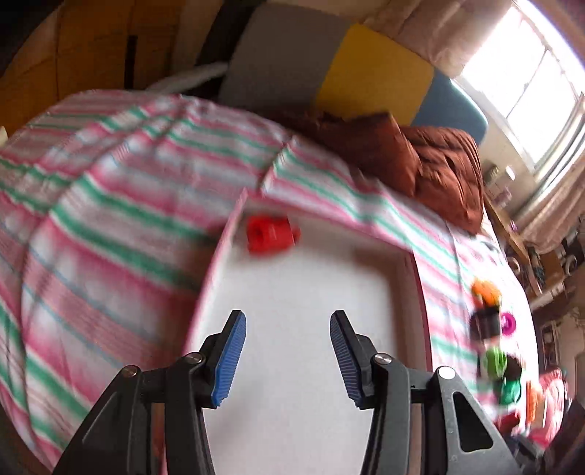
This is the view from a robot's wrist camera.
Judging by eye, point (216, 137) is 27.5 centimetres from the camera.
Point (221, 191) appears at a camera distance of 22.2 centimetres.
Point (420, 360) sits 16.2 centimetres from the camera.
Point (197, 118) has a depth from the camera of 29.3 centimetres.
